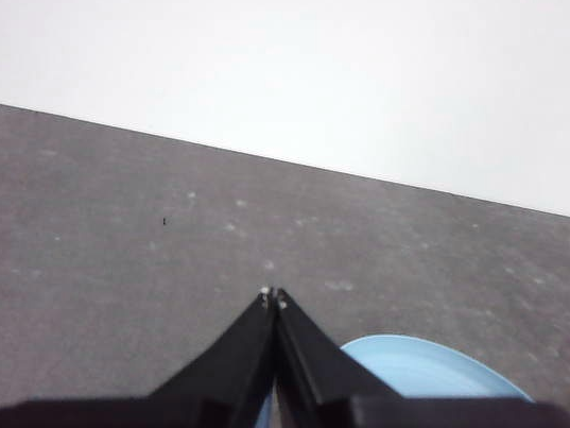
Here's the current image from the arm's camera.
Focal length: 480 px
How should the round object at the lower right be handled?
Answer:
It should be grasped gently by its rim and kept level when lifted.
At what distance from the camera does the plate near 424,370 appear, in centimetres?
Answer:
42.2
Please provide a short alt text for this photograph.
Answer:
Gripper above a light blue dish on a dark surface
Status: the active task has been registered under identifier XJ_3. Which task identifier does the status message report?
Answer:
XJ_3
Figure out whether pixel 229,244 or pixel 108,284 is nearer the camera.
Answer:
pixel 108,284
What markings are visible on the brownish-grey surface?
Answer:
The surface is mottled with faint, pale blotches and has a small dark mark.
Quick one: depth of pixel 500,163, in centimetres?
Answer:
88.2
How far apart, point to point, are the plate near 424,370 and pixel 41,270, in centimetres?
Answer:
33.8
